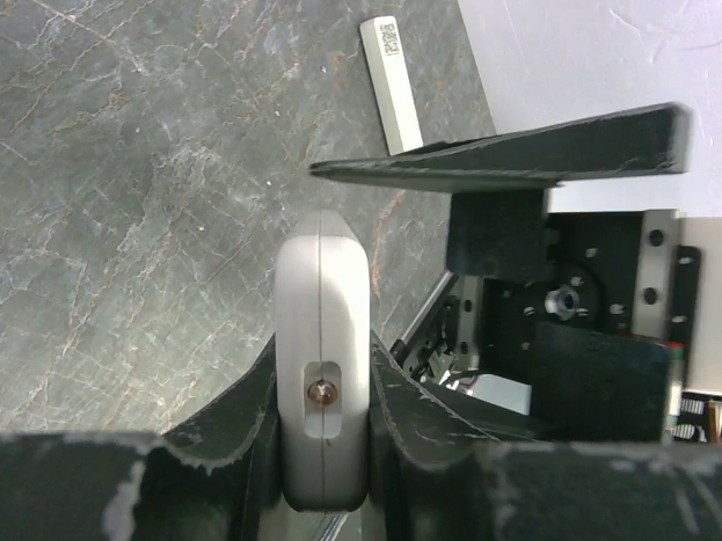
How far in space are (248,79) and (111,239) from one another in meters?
0.162

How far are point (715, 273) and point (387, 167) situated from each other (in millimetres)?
115

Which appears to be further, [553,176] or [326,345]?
[553,176]

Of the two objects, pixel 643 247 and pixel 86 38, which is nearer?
pixel 643 247

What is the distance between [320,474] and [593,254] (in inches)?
6.04

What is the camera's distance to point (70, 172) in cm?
27.6

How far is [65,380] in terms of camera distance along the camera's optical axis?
10.88 inches

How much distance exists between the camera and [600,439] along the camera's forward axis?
0.182 metres

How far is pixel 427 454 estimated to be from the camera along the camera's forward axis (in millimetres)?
34

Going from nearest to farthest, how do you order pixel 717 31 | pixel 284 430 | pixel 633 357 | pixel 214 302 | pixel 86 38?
pixel 284 430 → pixel 633 357 → pixel 86 38 → pixel 214 302 → pixel 717 31

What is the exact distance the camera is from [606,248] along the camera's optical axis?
19.5cm

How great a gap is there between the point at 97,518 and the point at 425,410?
62 millimetres

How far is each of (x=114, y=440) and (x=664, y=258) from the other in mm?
188

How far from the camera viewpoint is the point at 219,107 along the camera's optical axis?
354 mm

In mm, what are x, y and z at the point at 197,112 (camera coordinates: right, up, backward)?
(-113, 109, -340)

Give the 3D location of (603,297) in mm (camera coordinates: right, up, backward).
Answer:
(92, -10, -195)

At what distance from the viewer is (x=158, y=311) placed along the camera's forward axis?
32.0 cm

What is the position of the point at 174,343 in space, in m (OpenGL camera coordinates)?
(-0.126, -0.049, -0.329)

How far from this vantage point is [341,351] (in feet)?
0.288

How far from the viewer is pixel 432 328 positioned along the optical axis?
22.34 inches

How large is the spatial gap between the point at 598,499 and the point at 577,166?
0.157 m

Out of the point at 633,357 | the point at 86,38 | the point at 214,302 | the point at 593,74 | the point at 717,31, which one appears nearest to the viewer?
the point at 633,357

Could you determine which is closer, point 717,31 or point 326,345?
point 326,345
